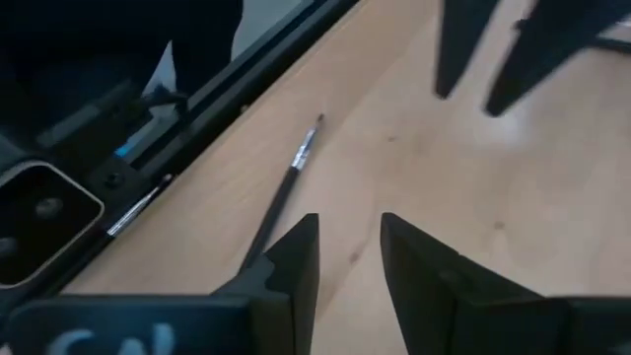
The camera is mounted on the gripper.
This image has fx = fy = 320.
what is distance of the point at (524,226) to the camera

approx. 0.161 meters

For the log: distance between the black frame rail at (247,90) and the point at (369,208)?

approx. 0.093 meters

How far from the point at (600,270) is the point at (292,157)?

approx. 0.162 meters

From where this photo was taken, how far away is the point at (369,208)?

approx. 0.158 meters

